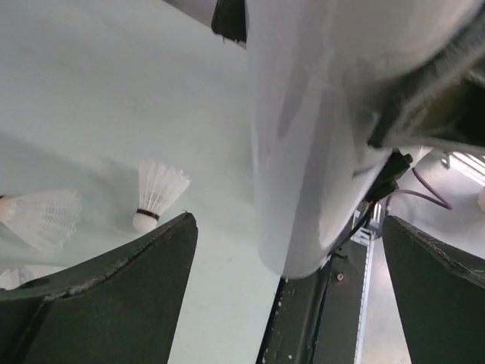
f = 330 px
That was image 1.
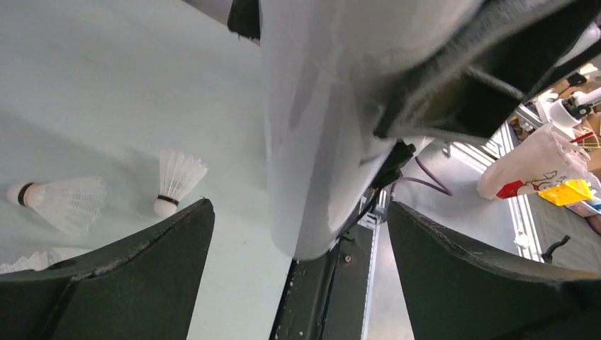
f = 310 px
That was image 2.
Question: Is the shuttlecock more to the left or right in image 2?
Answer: Left

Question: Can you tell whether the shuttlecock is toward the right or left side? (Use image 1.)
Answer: Left

